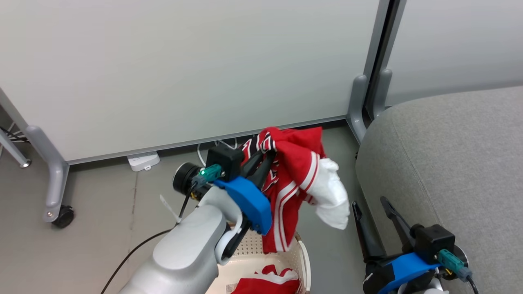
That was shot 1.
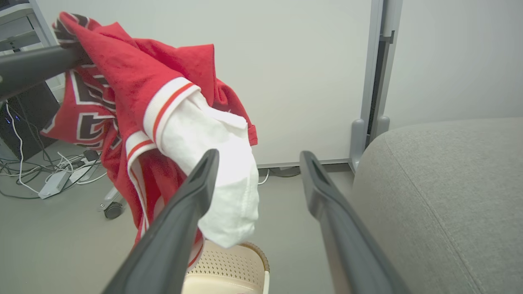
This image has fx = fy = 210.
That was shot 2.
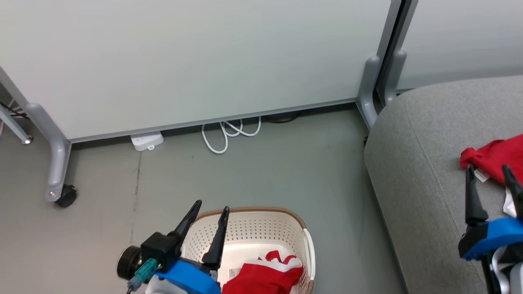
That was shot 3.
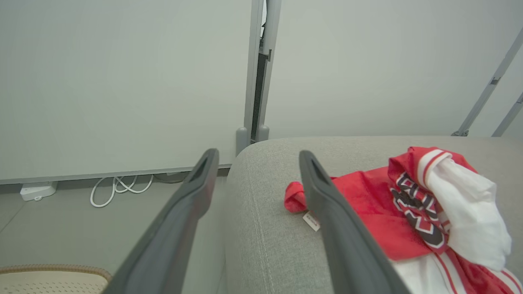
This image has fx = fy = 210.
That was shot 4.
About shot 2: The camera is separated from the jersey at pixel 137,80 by 12.7 cm.
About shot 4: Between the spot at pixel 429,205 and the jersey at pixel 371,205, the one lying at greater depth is the jersey at pixel 371,205.
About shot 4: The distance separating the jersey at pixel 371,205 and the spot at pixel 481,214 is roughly 10.6 cm.
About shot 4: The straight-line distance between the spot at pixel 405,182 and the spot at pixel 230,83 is 51.5 cm.
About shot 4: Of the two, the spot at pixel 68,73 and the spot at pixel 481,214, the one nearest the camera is the spot at pixel 481,214.
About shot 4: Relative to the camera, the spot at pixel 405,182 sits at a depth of 24.2 cm.
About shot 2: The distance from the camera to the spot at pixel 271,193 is 77.7 cm.
